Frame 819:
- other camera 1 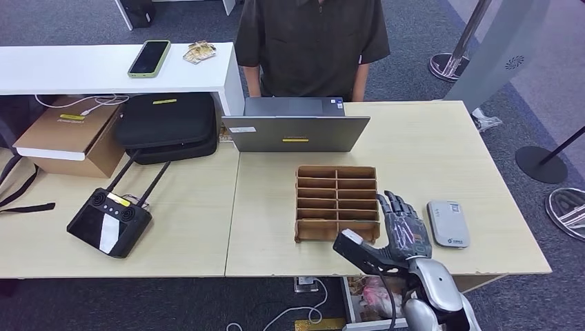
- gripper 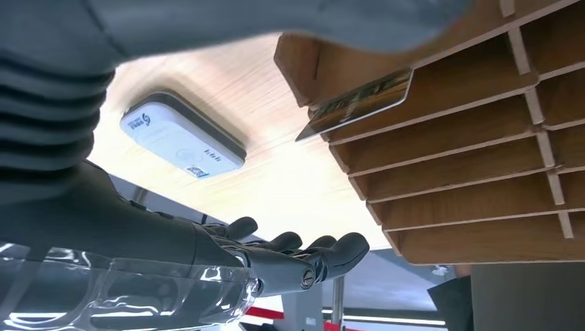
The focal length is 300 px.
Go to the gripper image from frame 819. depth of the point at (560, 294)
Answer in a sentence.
The camera is 23.3 cm from the point at (560, 294).
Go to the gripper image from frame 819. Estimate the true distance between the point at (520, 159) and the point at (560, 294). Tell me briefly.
About 17.6 cm, straight-line.
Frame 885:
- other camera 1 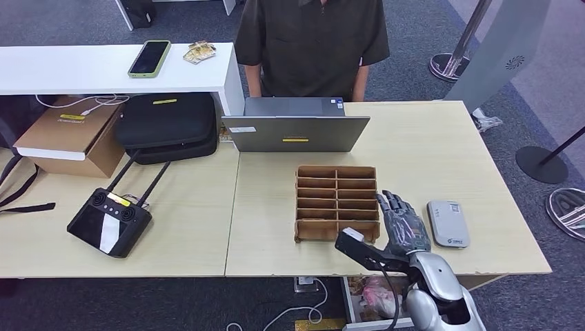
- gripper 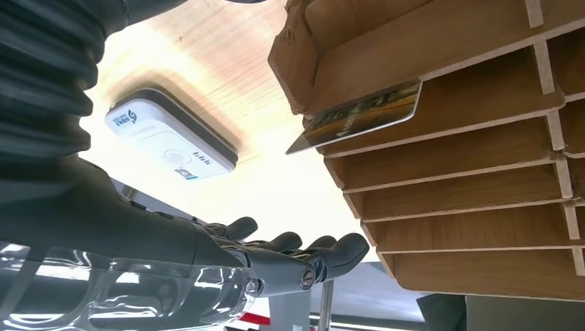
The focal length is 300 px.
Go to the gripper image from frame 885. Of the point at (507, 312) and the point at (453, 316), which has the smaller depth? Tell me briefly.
Should be the point at (507, 312).
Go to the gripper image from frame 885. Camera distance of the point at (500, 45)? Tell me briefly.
Roughly 9.6 cm.
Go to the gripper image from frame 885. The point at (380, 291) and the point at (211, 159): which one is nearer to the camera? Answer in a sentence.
Pretty sure it's the point at (211, 159).
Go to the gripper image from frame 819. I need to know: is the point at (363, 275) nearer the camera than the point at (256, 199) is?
No
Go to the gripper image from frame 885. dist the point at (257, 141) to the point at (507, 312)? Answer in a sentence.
I'd say 27.9 cm.
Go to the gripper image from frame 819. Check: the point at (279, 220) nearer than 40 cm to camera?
No
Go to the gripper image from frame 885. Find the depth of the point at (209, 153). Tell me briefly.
Approximately 31.7 cm.
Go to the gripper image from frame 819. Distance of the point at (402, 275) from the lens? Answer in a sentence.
The camera is 399.5 cm from the point at (402, 275).
